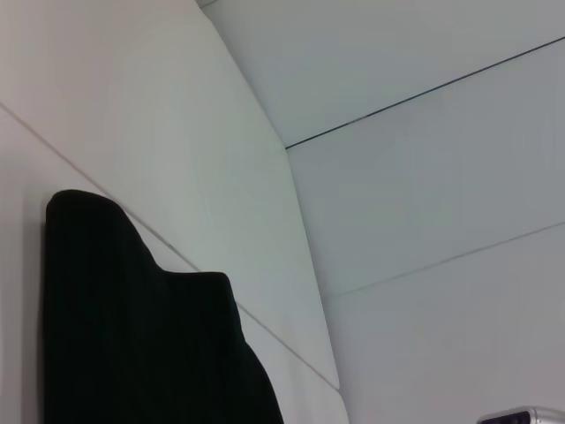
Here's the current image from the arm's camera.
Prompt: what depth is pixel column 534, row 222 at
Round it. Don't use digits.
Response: Ninety-four centimetres

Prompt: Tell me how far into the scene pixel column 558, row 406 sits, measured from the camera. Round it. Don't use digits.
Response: Eighty-one centimetres

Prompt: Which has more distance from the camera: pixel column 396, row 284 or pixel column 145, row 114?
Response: Pixel column 396, row 284

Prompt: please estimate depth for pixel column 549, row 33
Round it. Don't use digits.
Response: One hundred six centimetres

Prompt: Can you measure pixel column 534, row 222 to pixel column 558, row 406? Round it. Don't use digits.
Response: Thirty-one centimetres

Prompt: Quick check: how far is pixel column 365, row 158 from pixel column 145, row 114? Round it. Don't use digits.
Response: Sixty-eight centimetres

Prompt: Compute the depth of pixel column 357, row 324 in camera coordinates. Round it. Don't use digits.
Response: Ninety-nine centimetres

